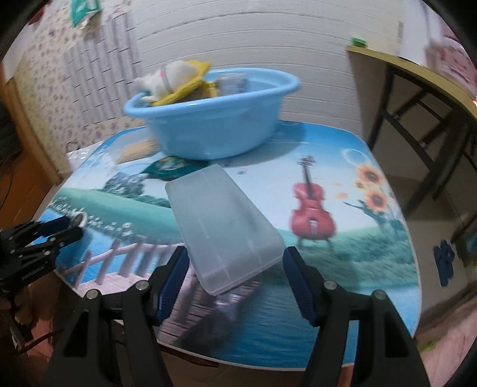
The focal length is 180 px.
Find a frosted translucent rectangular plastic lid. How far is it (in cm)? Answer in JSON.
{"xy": [231, 241], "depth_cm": 11.4}
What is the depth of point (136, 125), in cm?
86.3
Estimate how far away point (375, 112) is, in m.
0.606
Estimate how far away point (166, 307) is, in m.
0.070
